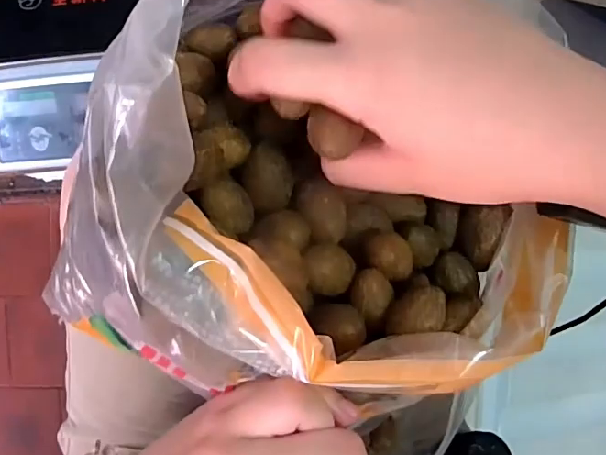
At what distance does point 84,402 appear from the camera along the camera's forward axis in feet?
1.273

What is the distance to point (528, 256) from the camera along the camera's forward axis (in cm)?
24.1

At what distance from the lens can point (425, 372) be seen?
19.8cm

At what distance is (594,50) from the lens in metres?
0.680

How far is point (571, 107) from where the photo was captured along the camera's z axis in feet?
0.549
